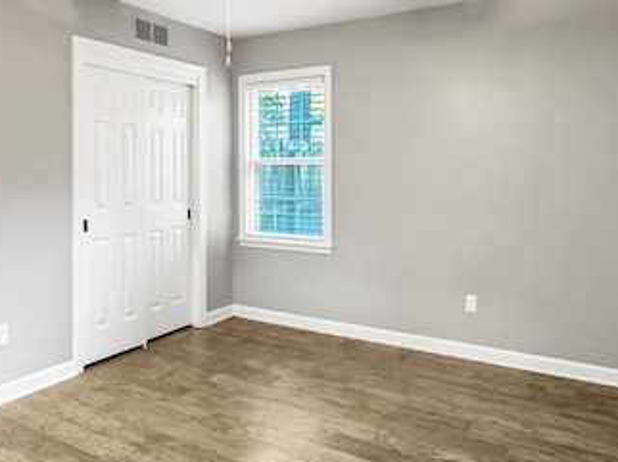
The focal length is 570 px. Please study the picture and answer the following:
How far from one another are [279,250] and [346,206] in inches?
29.7

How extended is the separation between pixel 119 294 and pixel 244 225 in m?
1.41

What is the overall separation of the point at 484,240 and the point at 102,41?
9.49 ft

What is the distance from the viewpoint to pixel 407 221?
4258 mm

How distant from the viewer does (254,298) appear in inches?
198

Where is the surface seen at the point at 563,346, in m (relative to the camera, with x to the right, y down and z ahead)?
(1.64, 0.76, 3.76)

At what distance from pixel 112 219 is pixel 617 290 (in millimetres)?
3312

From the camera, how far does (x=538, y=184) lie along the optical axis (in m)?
3.79

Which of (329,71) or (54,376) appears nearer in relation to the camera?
(54,376)

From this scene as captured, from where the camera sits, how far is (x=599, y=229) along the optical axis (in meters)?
3.62

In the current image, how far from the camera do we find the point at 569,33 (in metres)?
3.65

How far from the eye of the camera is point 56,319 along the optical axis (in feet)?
11.4

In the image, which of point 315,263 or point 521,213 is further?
point 315,263

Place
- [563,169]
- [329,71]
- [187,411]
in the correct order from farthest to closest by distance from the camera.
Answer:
1. [329,71]
2. [563,169]
3. [187,411]

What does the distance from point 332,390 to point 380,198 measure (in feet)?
5.15

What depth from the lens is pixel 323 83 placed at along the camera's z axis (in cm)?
455

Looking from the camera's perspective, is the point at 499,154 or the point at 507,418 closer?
the point at 507,418

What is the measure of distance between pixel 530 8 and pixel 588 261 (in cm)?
166

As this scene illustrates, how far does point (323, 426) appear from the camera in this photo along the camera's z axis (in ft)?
9.69

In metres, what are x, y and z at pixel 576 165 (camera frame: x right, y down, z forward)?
(1.67, -0.40, 3.67)

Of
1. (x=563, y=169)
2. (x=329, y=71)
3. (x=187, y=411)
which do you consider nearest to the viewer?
(x=187, y=411)

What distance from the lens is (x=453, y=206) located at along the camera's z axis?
408 cm

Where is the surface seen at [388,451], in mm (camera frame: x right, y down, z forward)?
(374, 1060, 2703)
